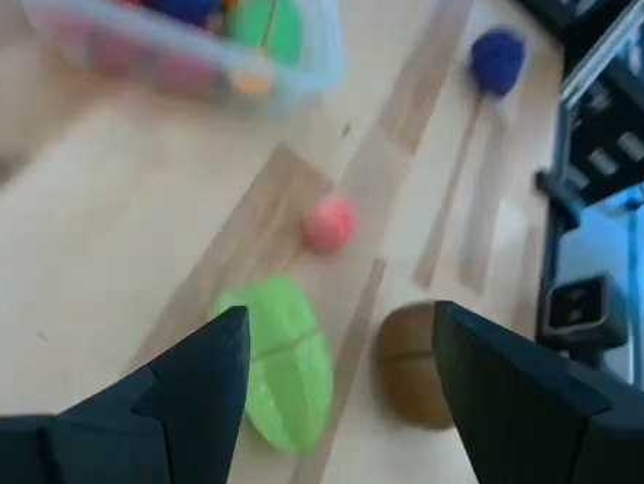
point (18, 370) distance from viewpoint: 17.4 cm
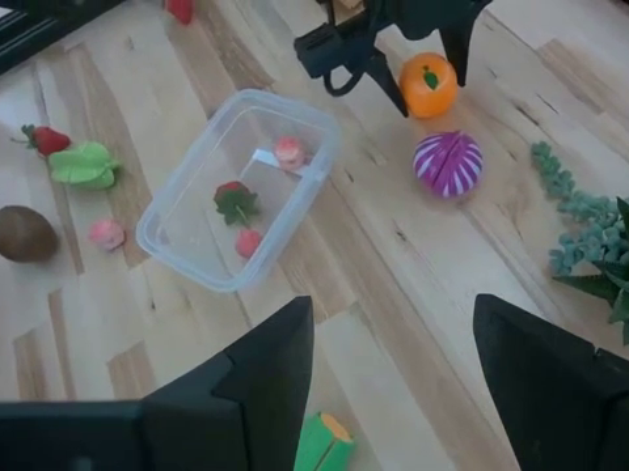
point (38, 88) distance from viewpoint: 59.2 cm
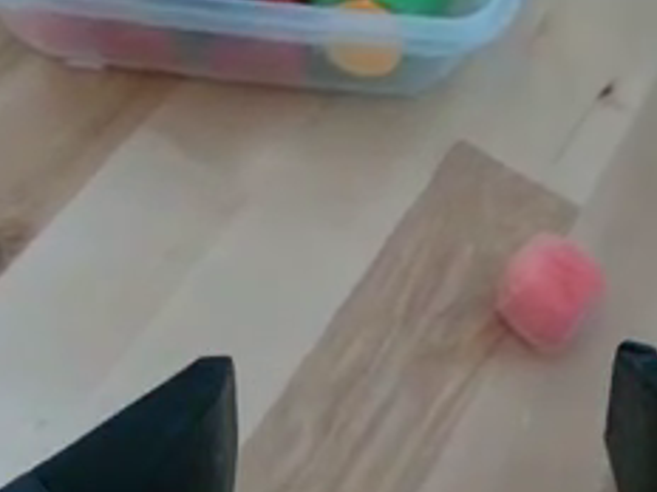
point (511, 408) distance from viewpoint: 26.5 cm
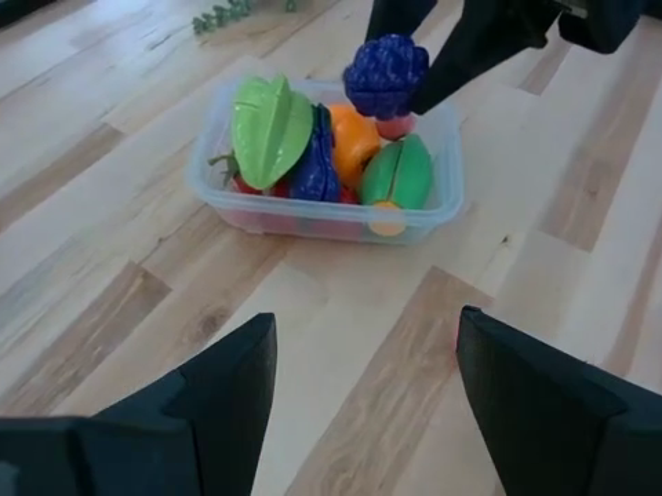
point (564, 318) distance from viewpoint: 29.2 cm
